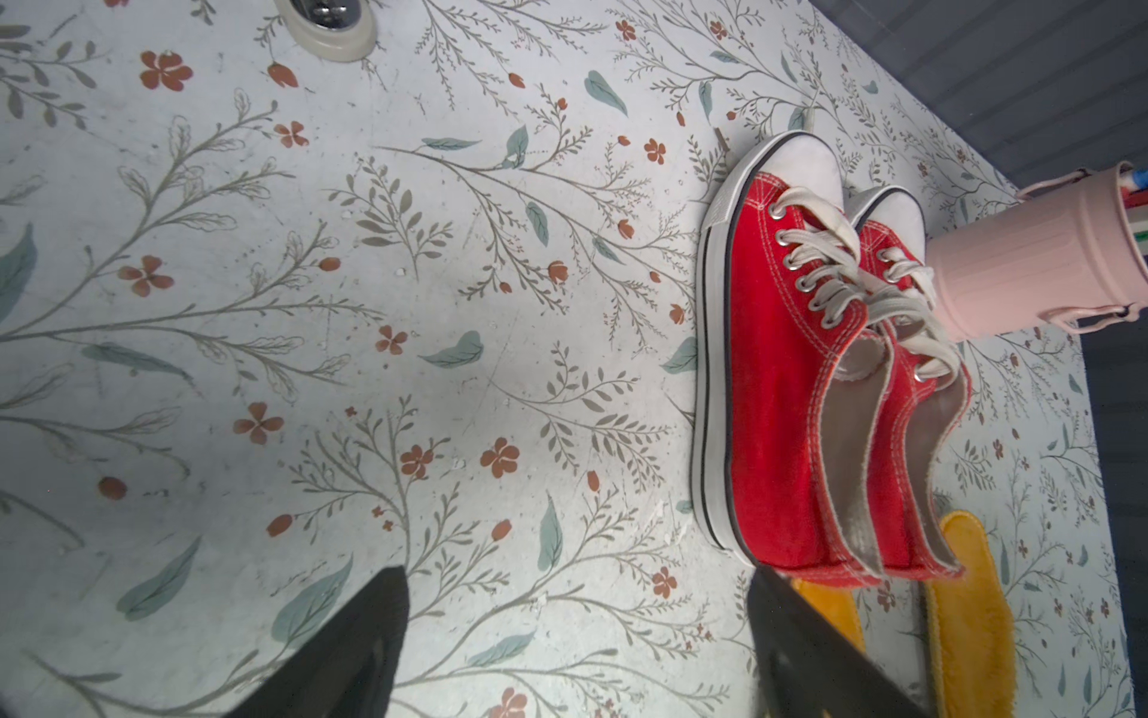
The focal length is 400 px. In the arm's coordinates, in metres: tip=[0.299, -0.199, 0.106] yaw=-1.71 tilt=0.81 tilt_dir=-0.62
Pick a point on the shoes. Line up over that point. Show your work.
Shoes: pixel (769, 384)
Where the gripper would land: (481, 530)
Offset right in the image ≈ 0.127 m
Offset up in the image ≈ 0.060 m
Image right, in the arm's axes = (cos(yaw), sin(yaw)) = (cos(-1.71), sin(-1.71)) = (-0.139, -0.990)
Image up, in the arm's axes = (-sin(yaw), cos(yaw)) = (0.990, -0.139)
Move = offset right × image right + offset up × image up = 0.127 × (-0.139, -0.990) + 0.060 × (0.990, -0.139) = (0.042, -0.134) m
New position = tip + move = (0.299, -0.199) + (0.042, -0.134) = (0.341, -0.333) m
Length of the move = √(0.042² + (-0.134)²) = 0.140 m
Lined up already (within 0.02 m)? 0.140 ≥ 0.02, so no
